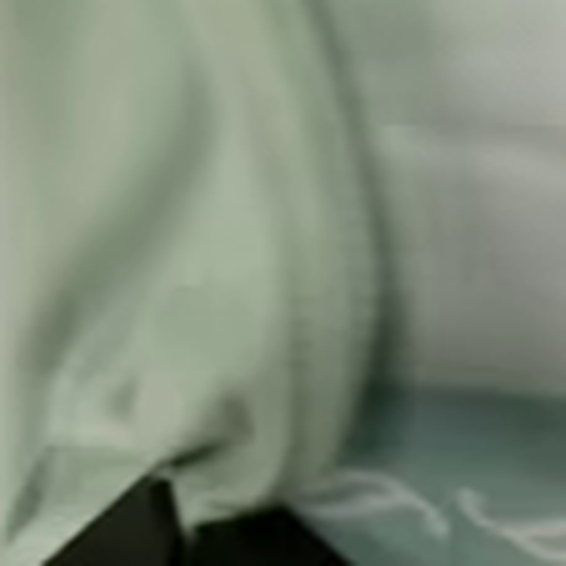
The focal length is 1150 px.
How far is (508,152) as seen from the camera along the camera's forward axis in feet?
0.409

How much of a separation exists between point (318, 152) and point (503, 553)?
6.2 cm

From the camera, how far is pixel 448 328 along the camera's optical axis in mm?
142

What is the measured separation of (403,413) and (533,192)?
0.041 metres

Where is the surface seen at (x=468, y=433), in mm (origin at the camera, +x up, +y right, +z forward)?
(-19, 24, 151)

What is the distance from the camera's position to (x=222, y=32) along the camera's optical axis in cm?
13.4

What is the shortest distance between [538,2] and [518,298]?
3.7cm

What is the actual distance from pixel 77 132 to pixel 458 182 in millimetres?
52

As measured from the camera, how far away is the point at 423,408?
0.498ft

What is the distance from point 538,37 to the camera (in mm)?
114

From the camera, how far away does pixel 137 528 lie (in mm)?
159

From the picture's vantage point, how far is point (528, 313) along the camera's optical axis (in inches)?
5.33

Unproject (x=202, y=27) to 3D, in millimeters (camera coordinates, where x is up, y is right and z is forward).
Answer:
(30, -9, 135)

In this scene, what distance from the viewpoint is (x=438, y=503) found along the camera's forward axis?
0.524ft

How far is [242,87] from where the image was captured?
0.448 ft

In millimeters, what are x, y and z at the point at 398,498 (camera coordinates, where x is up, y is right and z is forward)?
(-30, 16, 162)

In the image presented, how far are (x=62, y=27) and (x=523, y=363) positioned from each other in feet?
0.233
